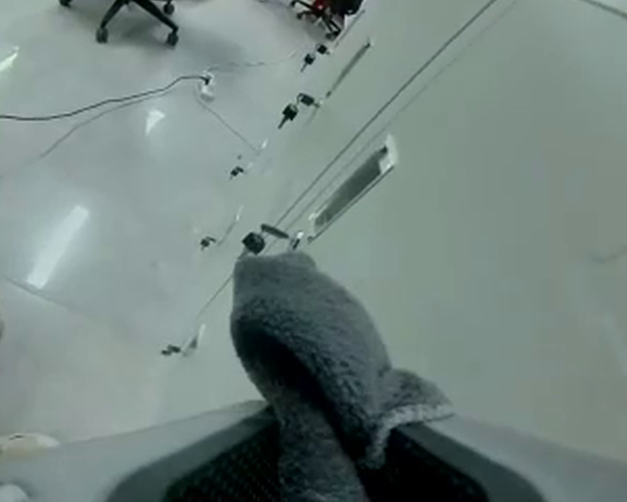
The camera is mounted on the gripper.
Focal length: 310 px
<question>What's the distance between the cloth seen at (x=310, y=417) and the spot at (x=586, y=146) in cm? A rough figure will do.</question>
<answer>As the crow flies, the cloth seen at (x=310, y=417) to the spot at (x=586, y=146) is 12 cm.</answer>
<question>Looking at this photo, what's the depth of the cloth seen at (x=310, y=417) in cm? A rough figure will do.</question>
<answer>From where the picture was taken, the cloth seen at (x=310, y=417) is about 8 cm away.</answer>
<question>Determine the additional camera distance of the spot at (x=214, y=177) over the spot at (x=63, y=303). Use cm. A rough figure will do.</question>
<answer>The difference in camera distance, the spot at (x=214, y=177) minus the spot at (x=63, y=303), is 50 cm.</answer>
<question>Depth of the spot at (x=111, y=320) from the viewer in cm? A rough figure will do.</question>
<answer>The camera depth at the spot at (x=111, y=320) is 71 cm.</answer>
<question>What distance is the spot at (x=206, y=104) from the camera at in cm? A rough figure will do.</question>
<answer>In camera coordinates, the spot at (x=206, y=104) has a depth of 134 cm.</answer>
